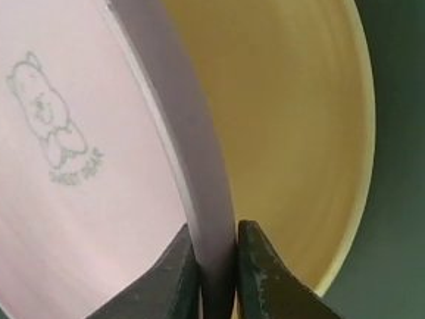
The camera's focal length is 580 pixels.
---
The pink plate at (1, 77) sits 193mm from the camera.
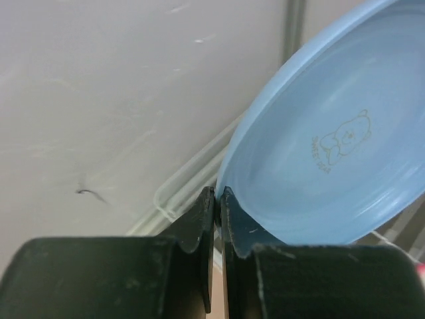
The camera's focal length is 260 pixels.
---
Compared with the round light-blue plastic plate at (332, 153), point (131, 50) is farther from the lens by 122mm.
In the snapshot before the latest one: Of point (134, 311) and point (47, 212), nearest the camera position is point (134, 311).
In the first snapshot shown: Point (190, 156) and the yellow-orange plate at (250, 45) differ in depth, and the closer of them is point (190, 156).
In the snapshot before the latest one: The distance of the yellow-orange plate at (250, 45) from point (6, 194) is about 107mm.
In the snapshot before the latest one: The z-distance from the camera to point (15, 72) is 187mm.
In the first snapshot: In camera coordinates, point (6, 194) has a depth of 219mm.
